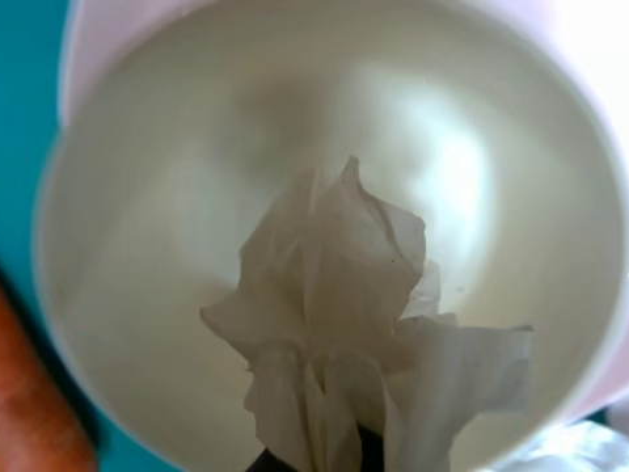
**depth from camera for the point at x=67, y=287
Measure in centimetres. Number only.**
10.4

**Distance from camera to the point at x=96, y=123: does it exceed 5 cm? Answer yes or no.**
Yes.

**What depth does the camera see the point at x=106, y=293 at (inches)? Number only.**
4.3

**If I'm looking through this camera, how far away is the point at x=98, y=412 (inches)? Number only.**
6.5

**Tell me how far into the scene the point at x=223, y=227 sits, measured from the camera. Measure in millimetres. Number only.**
125

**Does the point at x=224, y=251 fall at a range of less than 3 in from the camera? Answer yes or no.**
No.

